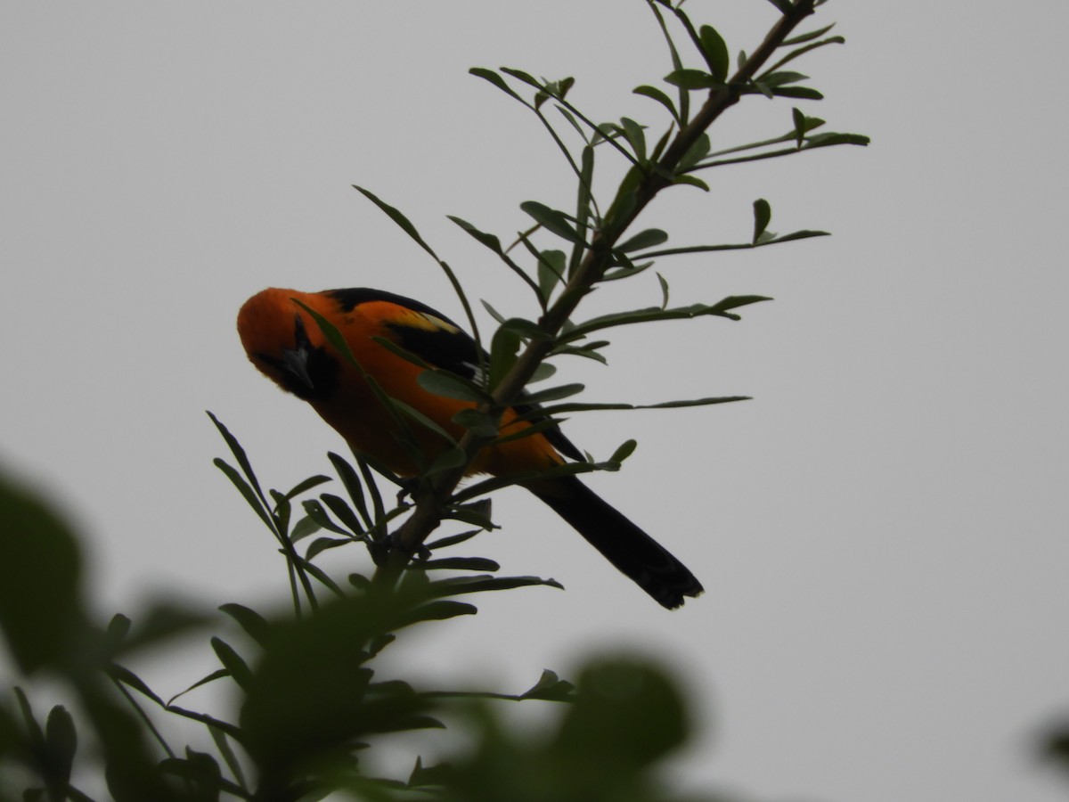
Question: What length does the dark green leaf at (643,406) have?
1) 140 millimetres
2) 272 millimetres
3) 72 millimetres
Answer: 3

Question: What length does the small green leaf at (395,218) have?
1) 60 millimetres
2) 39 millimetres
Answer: 2

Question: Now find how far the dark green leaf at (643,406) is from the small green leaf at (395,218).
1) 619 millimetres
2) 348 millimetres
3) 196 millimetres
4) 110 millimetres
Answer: 4

